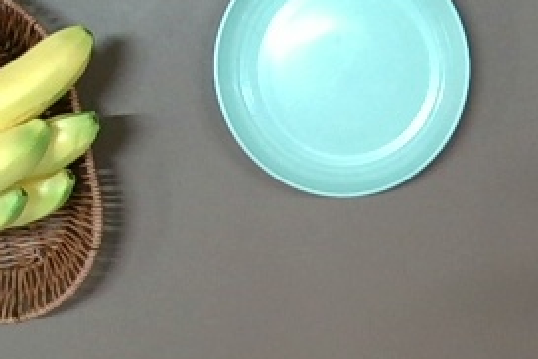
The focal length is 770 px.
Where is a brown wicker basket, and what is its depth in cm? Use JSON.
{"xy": [14, 276], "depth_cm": 65.7}
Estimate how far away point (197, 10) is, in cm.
61.4
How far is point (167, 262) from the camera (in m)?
0.67
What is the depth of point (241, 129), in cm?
61.2
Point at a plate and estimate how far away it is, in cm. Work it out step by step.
Position in the image: (342, 40)
Endpoints: (215, 67), (467, 67)
Span in the image = 467 - 215 = 252 px
Real span ~ 19.7 cm
Distance from the camera = focal length * real span / span in the image = 770 * 19.7 / 252 = 60.2 cm
